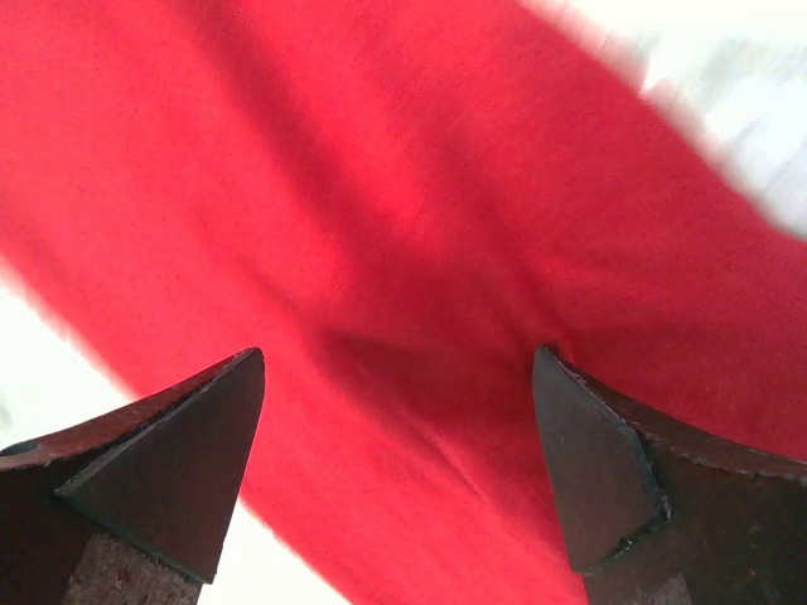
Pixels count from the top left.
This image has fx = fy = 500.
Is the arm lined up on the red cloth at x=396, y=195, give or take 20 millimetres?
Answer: no
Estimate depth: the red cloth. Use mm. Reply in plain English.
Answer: Looks like 147 millimetres.
